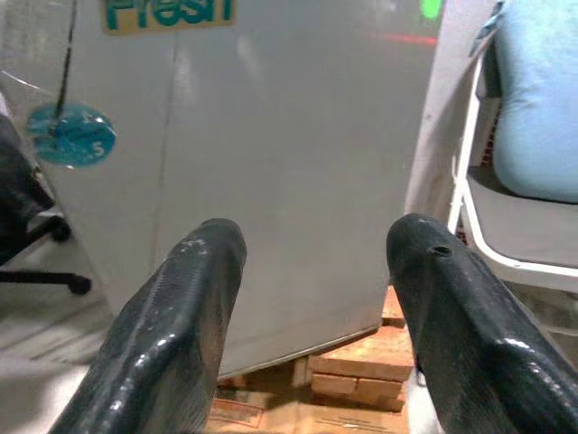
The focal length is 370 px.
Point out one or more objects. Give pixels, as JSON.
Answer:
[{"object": "grey door", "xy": [289, 135]}]

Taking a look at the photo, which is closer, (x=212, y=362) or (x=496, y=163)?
(x=212, y=362)

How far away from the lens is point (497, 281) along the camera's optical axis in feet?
0.214

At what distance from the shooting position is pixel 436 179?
103.6 centimetres

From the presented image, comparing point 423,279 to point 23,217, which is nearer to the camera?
point 423,279

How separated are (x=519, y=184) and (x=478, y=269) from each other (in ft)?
2.773

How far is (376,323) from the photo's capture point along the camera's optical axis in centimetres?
75.4

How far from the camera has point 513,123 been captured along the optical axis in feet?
2.440

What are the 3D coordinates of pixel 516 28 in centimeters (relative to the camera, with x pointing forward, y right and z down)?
(71.0, 44.5, -37.0)

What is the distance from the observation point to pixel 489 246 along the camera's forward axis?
663 mm

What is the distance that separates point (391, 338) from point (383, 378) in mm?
83

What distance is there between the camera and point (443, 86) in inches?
35.27

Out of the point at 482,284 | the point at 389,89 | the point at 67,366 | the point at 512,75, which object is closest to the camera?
the point at 482,284

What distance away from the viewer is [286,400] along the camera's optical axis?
2.805ft

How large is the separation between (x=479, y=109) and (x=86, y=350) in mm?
1138

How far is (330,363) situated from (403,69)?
0.573 meters

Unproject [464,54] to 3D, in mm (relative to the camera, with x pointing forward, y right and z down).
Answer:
(840, 406, -377)

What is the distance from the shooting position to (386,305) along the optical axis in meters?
0.816
